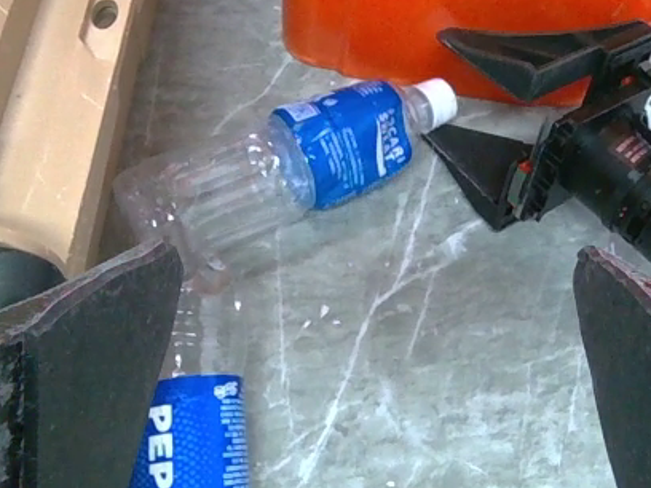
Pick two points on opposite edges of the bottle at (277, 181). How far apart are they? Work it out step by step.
Physical size ≈ 21.0 cm
Edge pixels: (138, 237), (455, 111)
Size in the image = √((455 − 138)² + (237 − 111)²) = 341 px
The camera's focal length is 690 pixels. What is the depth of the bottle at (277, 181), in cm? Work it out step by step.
Depth = focal length × physical size / size in the image = 690 × 21.0 / 341 = 42.5 cm
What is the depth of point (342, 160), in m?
0.394
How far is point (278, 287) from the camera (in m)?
0.406
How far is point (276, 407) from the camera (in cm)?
37.5
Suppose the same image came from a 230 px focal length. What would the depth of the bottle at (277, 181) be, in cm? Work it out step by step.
Depth = focal length × physical size / size in the image = 230 × 21.0 / 341 = 14.2 cm
